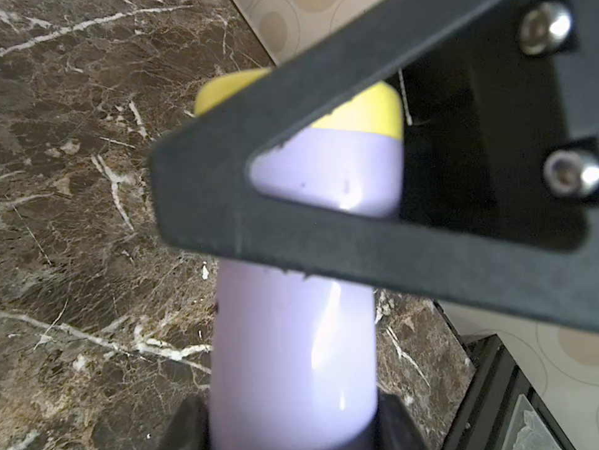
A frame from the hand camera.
Prompt: Camera-to-pixel (238, 193) range? Tell me briefly.
Response: 6.8 centimeters.

Prompt: Quick check: how far is pixel (120, 447) from pixel (238, 193)? Tell me briefly.
Response: The distance is about 26.6 centimeters.

Prompt: Say the depth of pixel (163, 48). Tell me briefly.
Response: I'd estimate 44.6 centimeters.

Prompt: Could you estimate how far pixel (12, 121) is from the camera? Tell me briefly.
Response: It's roughly 31.4 centimeters from the lens.

Prompt: depth of pixel (384, 365)
Tell me briefly.
Response: 43.8 centimeters or so.

